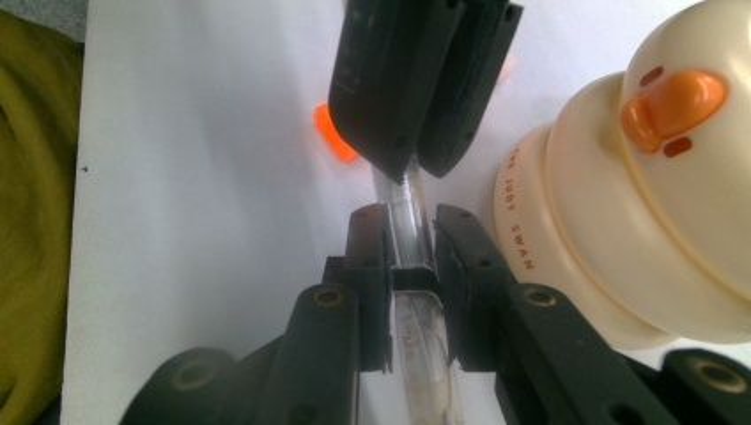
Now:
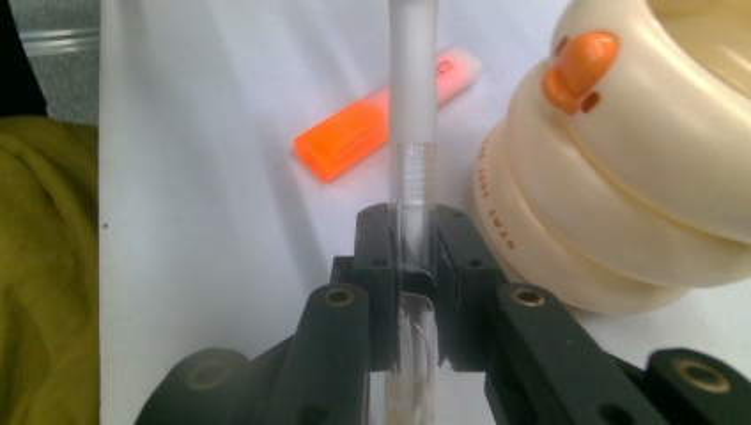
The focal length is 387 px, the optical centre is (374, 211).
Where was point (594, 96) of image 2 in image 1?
[684, 141]
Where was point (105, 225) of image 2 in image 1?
[84, 168]
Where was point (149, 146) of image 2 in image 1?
[147, 81]
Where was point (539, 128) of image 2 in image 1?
[597, 155]
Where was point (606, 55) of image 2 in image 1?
[711, 101]
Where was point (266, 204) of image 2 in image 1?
[276, 175]
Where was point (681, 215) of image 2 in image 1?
[733, 279]
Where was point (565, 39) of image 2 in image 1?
[659, 71]
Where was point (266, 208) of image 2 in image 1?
[275, 179]
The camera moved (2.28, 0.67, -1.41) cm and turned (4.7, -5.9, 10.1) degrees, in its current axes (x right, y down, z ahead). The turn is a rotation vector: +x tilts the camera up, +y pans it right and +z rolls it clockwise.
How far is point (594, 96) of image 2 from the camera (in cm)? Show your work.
Same point in image 1: (684, 141)
Lens distortion: small
With the camera's turn undone = (684, 141) rotated by (-4.7, 5.9, -10.1) degrees = (732, 108)
Parallax in x = 732 - 594 = 138 px
Pixels from centre = 732 - 374 = 358 px
Depth = (focal length * move right - pixels from centre * move ahead) / parallax = (387 * 2.28 - 358 * (-1.41)) / 138 = (882.36 - (-504.78)) / 138 = 1387.14 / 138 = 10.1 cm
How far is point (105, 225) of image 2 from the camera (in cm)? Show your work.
Same point in image 1: (84, 168)
Lens distortion: small
With the camera's turn undone = (84, 168) rotated by (-4.7, 5.9, -10.1) degrees = (142, 246)
Parallax in x = 142 - 105 = 37 px
Pixels from centre = 142 - 374 = -232 px
Depth = (focal length * move right - pixels from centre * move ahead) / parallax = (387 * 2.28 - (-232) * (-1.41)) / 37 = (882.36 - 327.12) / 37 = 555.24 / 37 = 15.0 cm
